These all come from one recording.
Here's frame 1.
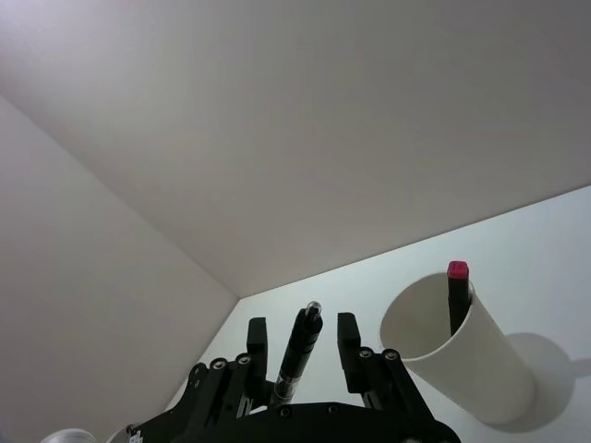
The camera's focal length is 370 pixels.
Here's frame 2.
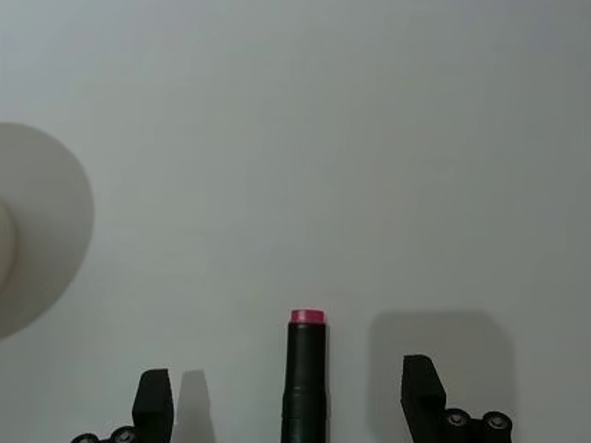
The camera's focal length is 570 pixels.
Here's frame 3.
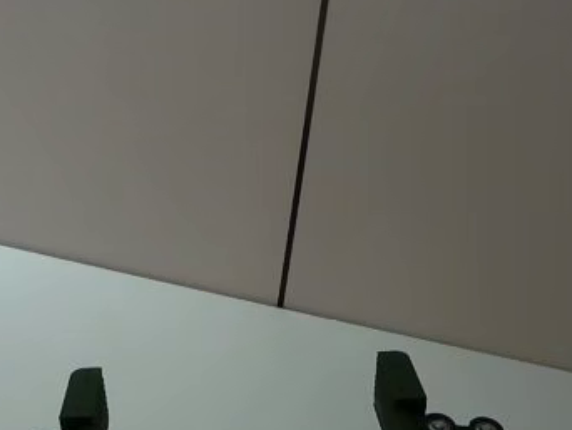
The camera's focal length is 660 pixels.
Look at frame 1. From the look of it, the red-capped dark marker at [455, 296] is 252 mm from the camera.
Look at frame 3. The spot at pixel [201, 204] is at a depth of 441 mm.
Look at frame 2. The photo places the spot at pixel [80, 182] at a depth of 233 mm.
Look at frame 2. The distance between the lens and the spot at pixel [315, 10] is 262 mm.
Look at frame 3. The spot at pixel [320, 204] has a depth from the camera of 425 mm.
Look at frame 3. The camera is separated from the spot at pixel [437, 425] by 154 mm.
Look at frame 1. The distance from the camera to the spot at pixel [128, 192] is 909 mm.
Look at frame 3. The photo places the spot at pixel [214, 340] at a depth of 433 mm.
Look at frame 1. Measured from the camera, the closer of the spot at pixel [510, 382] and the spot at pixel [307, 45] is the spot at pixel [510, 382].
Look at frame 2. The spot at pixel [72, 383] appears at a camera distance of 210 mm.
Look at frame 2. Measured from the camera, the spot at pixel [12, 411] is 206 mm away.
